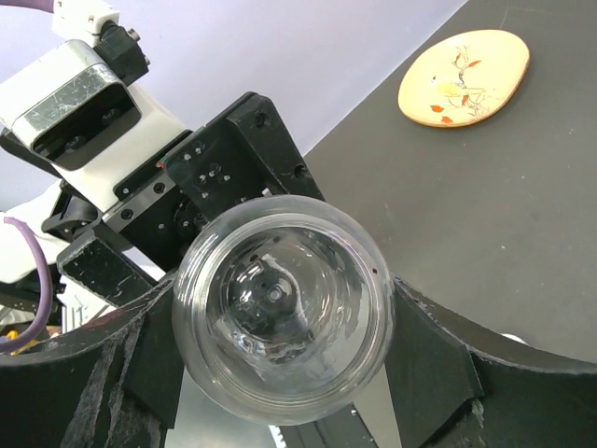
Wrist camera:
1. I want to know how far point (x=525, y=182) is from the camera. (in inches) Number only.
19.4
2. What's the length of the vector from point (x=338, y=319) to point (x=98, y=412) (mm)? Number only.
73
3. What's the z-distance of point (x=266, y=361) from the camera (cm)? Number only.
11.9
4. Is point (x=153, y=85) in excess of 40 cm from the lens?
yes
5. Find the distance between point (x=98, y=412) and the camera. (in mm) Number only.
70
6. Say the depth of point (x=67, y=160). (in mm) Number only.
154
